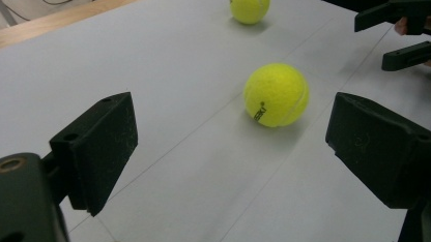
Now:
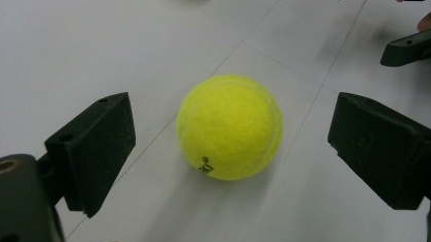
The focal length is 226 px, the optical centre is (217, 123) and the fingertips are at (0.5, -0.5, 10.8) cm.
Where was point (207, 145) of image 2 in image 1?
[265, 93]
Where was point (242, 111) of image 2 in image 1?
[286, 77]
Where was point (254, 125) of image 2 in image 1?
[292, 85]
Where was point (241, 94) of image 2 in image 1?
[285, 69]
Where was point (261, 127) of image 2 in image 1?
[296, 87]
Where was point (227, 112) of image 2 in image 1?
[277, 77]
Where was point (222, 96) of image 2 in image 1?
[274, 69]
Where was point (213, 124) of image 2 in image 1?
[269, 82]
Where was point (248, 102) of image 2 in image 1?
[289, 73]
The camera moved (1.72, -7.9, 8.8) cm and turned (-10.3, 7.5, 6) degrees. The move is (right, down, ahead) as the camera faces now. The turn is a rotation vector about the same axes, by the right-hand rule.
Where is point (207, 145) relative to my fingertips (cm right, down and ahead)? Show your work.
In image 1: (265, 93)
Lens distortion: small
With the camera's turn undone = (265, 93) rotated by (10.3, -7.5, -6) degrees = (230, 48)
Shift in y = 48 - 145 = -97 px
Pixels from centre = 48 - 123 = -75 px
Depth = (focal length * move down - pixels from centre * move ahead) / shift = (226 * (-7.9) - (-75) * 8.8) / (-97) = (-1785.4 - (-660)) / (-97) = -1125.4 / (-97) = 11.6 cm
Right of the camera = (x - centre x) * depth / focal length = (207 - 217) * 11.6 / 226 = -0.5 cm
Down from the camera = (y - centre y) * depth / focal length = (145 - 123) * 11.6 / 226 = 1.1 cm
Offset = (right, down, depth) - fingertips = (-0.5, 1.1, 11.6) - (0.5, -0.5, 10.8) = (-1.0, 1.6, 0.8) cm
Would closing now pinch that exact spot? maybe
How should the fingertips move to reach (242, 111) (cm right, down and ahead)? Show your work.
In image 1: (286, 77)
Lens distortion: small
With the camera's turn undone = (286, 77) rotated by (10.3, -7.5, -6) degrees = (250, 29)
Shift in y = 29 - 111 = -82 px
Pixels from centre = 29 - 123 = -94 px
Depth = (focal length * move down - pixels from centre * move ahead) / shift = (226 * (-7.9) - (-94) * 8.8) / (-82) = (-1785.4 - (-827.2)) / (-82) = -958.2 / (-82) = 11.7 cm
Right of the camera = (x - centre x) * depth / focal length = (242 - 217) * 11.7 / 226 = 1.3 cm
Down from the camera = (y - centre y) * depth / focal length = (111 - 123) * 11.7 / 226 = -0.6 cm
Offset = (right, down, depth) - fingertips = (1.3, -0.6, 11.7) - (0.5, -0.5, 10.8) = (0.8, -0.1, 0.9) cm
Would closing now pinch that exact spot? maybe
